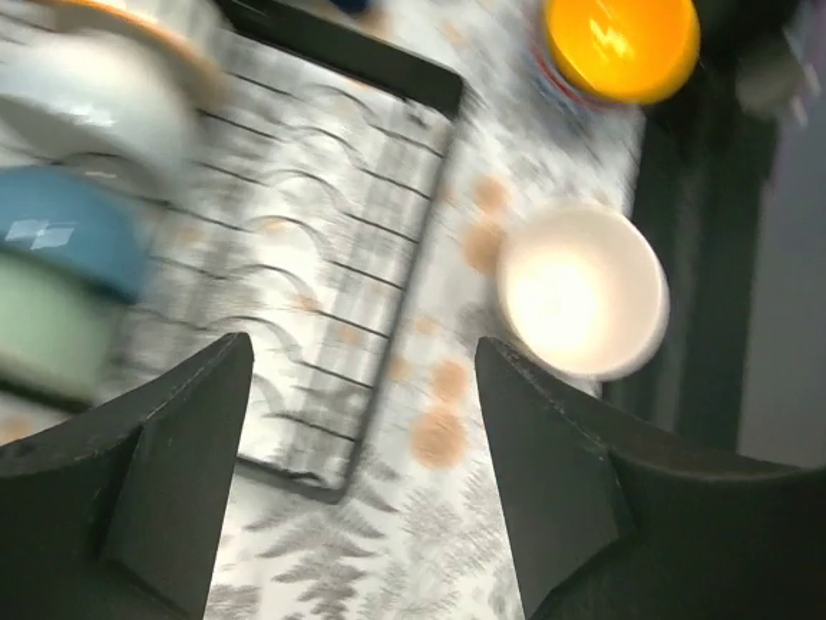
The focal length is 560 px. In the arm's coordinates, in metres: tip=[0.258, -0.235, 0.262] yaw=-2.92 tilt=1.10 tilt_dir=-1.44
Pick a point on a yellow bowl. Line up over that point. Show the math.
Yellow bowl: at (623, 27)
Spot straight below the gripper: (305, 382)
Offset right in the image ≈ 0.219 m
Offset up in the image ≈ 0.254 m
Image right, in the arm's axes = (cos(yaw), sin(yaw)) = (cos(-2.92), sin(-2.92)) = (-0.976, -0.220)
Image up, in the arm's axes = (-sin(yaw), cos(yaw)) = (0.220, -0.976)
Move = offset right × image right + offset up × image up = 0.219 × (-0.976, -0.220) + 0.254 × (0.220, -0.976) = (-0.158, -0.296) m
Target = tip + move = (0.258, -0.235) + (-0.158, -0.296) = (0.100, -0.531) m
Length of the move = √((-0.158)² + (-0.296)²) = 0.336 m
Lined up before moving (within 0.02 m)? 0.336 ≥ 0.02, so no
